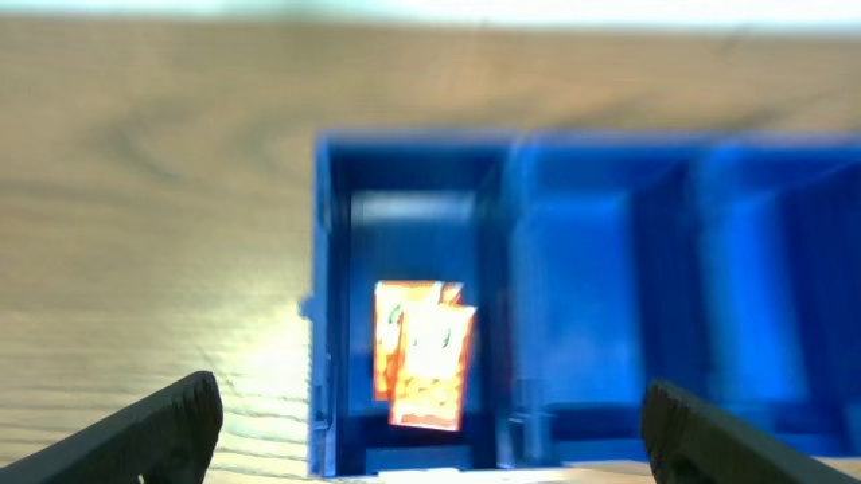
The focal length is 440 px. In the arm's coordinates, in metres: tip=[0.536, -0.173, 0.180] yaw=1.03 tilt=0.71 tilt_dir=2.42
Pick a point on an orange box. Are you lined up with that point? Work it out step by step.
Orange box: pixel (435, 324)
Going straight down, the gripper lands at: (397, 368)
Gap right in the image: about 0.019 m
Gap up in the image: about 0.022 m
Image right, in the arm's axes = (cos(yaw), sin(yaw)) = (cos(1.03), sin(1.03)) = (0.515, 0.857)
Image up, in the arm's axes = (-sin(yaw), cos(yaw)) = (-0.857, 0.515)
Move = gap right * image right + gap up * image up = 0.019 * (0.515, 0.857) + 0.022 * (-0.857, 0.515) = (-0.009, 0.028) m
Goal = tip + move = (0.536, -0.173) + (-0.009, 0.028) = (0.527, -0.145) m
Length of the move = sqrt((-0.009)^2 + 0.028^2) = 0.029 m
Lined up (within 0.02 m)? 0.029 >= 0.02, so no
